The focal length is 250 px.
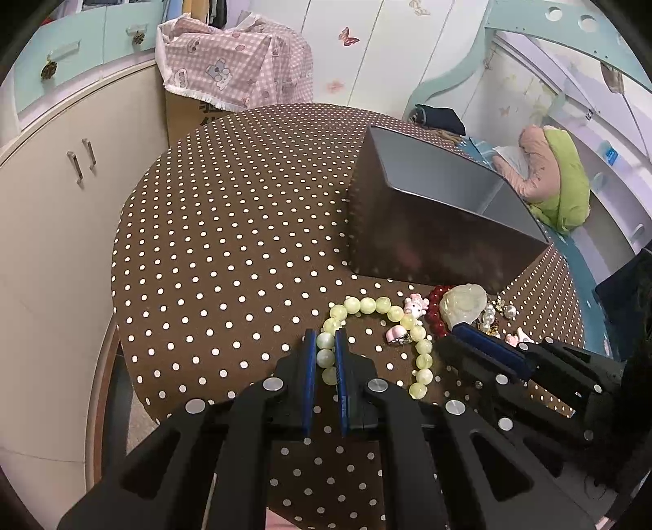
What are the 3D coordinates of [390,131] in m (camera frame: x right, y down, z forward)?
(0.050, -0.112, 0.172)

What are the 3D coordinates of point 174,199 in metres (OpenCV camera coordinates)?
(-0.128, -0.062, 0.177)

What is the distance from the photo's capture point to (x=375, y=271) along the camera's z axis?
16.6 cm

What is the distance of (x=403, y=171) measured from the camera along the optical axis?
0.663 feet

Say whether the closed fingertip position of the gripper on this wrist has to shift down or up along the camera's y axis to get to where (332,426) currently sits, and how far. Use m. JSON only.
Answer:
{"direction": "down", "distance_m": 0.041}

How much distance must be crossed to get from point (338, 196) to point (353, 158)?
0.087 metres

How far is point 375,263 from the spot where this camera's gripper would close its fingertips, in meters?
0.059

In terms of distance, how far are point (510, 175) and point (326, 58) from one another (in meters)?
1.338

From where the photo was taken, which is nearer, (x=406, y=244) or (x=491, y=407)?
(x=491, y=407)

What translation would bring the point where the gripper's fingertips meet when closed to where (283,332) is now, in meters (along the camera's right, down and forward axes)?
(-0.024, -0.002, 0.005)

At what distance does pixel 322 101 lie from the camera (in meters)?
1.374

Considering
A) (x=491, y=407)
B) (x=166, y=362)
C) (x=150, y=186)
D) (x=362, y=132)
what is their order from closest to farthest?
(x=491, y=407) < (x=166, y=362) < (x=150, y=186) < (x=362, y=132)

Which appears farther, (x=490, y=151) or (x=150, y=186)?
(x=490, y=151)

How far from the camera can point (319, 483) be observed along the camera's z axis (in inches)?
3.50

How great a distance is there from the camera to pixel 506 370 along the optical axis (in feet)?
0.330

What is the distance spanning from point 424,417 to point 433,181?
202 mm

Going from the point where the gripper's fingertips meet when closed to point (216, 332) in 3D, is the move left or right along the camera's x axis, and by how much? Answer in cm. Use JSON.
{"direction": "left", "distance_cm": 6.0}

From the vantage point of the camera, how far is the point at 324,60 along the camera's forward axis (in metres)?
1.141

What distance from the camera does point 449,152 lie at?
180 mm

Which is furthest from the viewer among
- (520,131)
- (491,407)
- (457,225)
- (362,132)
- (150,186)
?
(520,131)

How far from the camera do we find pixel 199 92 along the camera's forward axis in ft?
2.173

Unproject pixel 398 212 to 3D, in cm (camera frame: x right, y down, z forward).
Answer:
(3.7, -3.1, 12.5)

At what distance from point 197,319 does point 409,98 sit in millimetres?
1809

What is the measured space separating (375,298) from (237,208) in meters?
0.124

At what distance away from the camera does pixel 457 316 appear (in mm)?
151

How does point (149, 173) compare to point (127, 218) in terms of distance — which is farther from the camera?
point (149, 173)

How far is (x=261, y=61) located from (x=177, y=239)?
32.81 inches
